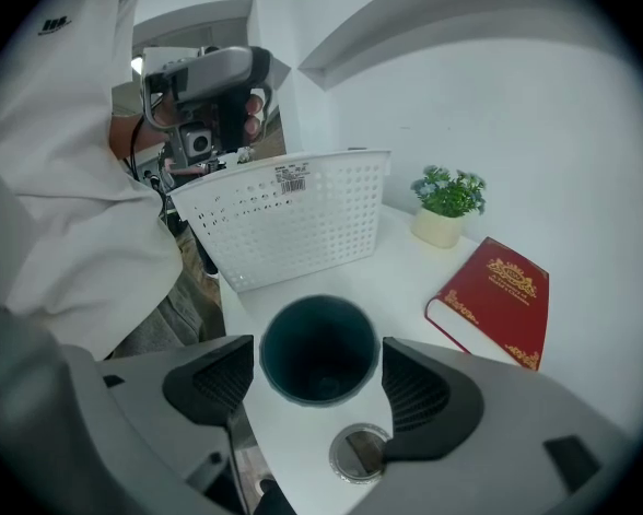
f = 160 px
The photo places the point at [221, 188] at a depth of 18.2 cm.
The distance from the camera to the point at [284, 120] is 100.5 cm.
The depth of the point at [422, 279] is 29.1 cm.
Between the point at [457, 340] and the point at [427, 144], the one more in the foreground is the point at [457, 340].
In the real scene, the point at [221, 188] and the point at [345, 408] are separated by 30.9 cm, point to point.
